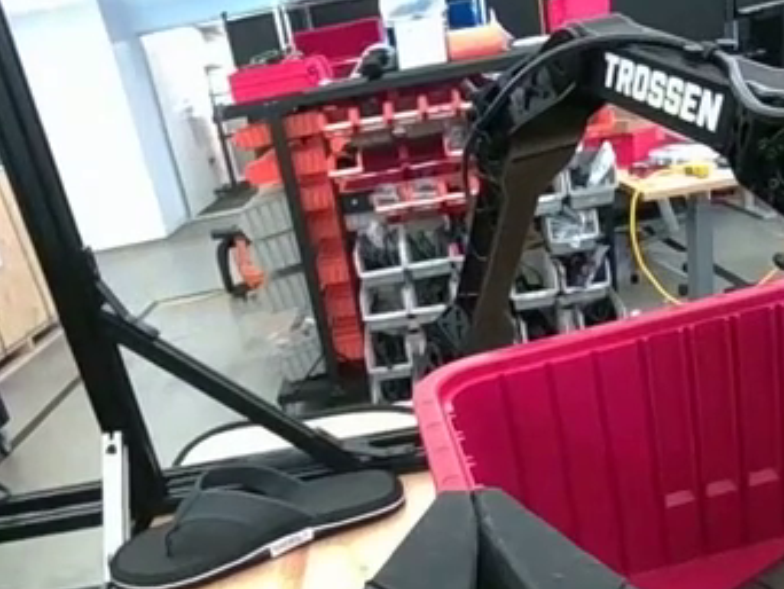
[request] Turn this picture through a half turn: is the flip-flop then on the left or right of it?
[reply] right
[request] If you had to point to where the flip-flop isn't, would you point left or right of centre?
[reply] right
